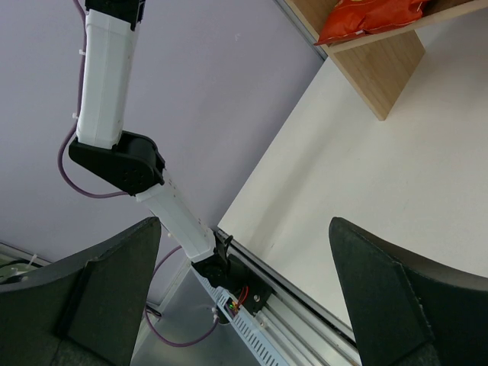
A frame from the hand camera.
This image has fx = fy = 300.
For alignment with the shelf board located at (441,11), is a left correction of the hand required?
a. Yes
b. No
b.

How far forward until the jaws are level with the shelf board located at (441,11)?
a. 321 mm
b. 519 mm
a.

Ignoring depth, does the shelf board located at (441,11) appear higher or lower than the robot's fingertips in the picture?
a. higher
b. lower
a.

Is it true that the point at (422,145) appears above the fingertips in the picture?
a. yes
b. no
a.

